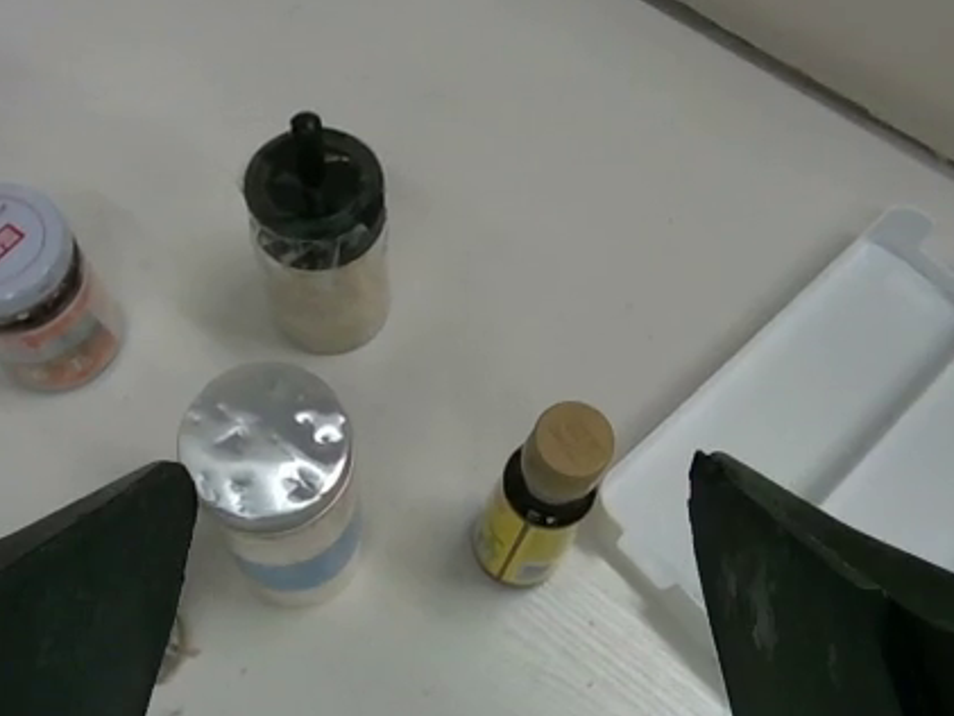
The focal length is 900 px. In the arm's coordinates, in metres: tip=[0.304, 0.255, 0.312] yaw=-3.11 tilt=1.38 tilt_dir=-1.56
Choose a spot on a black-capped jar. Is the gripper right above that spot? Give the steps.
Black-capped jar: at (316, 236)
Spot straight below the gripper: (411, 713)
Error right in the picture ≈ -0.047 m
Error up in the picture ≈ 0.175 m
Picture right, in the arm's axes = (cos(yaw), sin(yaw)) = (cos(-3.11), sin(-3.11)) = (-1.000, -0.032)
Picture up, in the arm's axes = (-sin(yaw), cos(yaw)) = (0.032, -1.000)
Move = error right * picture right + error up * picture up = -0.047 * (-1.000, -0.032) + 0.175 * (0.032, -1.000) = (0.053, -0.173) m
New position = tip + move = (0.304, 0.255) + (0.053, -0.173) = (0.357, 0.082) m
Distance to move = sqrt(0.053^2 + (-0.173)^2) = 0.181 m
Lined up (within 0.02 m)? 0.181 >= 0.02, so no
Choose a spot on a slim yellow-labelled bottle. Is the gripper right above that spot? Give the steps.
Slim yellow-labelled bottle: at (547, 490)
Spot straight below the gripper: (411, 713)
Error right in the picture ≈ 0.044 m
Error up in the picture ≈ 0.058 m
Picture right, in the arm's axes = (cos(yaw), sin(yaw)) = (cos(-3.11), sin(-3.11)) = (-1.000, -0.032)
Picture up, in the arm's axes = (-sin(yaw), cos(yaw)) = (0.032, -1.000)
Move = error right * picture right + error up * picture up = 0.044 * (-1.000, -0.032) + 0.058 * (0.032, -1.000) = (-0.042, -0.059) m
New position = tip + move = (0.304, 0.255) + (-0.042, -0.059) = (0.262, 0.196) m
Distance to move = sqrt((-0.042)^2 + (-0.059)^2) = 0.072 m
Lined up (within 0.02 m)? 0.072 >= 0.02, so no
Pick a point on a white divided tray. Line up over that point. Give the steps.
White divided tray: at (943, 422)
Spot straight below the gripper: (411, 713)
Error right in the picture ≈ 0.285 m
Error up in the picture ≈ 0.146 m
Picture right, in the arm's axes = (cos(yaw), sin(yaw)) = (cos(-3.11), sin(-3.11)) = (-1.000, -0.032)
Picture up, in the arm's axes = (-sin(yaw), cos(yaw)) = (0.032, -1.000)
Move = error right * picture right + error up * picture up = 0.285 * (-1.000, -0.032) + 0.146 * (0.032, -1.000) = (-0.280, -0.155) m
New position = tip + move = (0.304, 0.255) + (-0.280, -0.155) = (0.024, 0.100) m
Distance to move = sqrt((-0.280)^2 + (-0.155)^2) = 0.320 m
Lined up before moving (within 0.02 m)? 0.320 >= 0.02, so no
